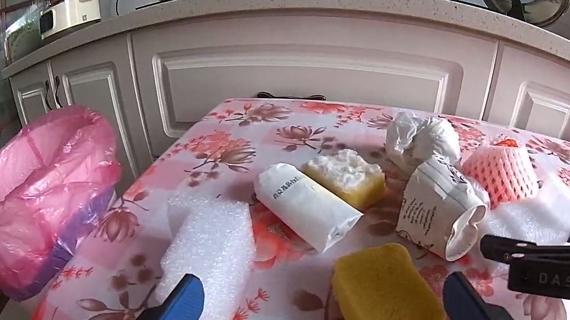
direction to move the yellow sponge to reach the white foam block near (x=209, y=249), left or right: left
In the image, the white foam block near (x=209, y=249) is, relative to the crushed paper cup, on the left.
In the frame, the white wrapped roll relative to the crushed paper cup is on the left.
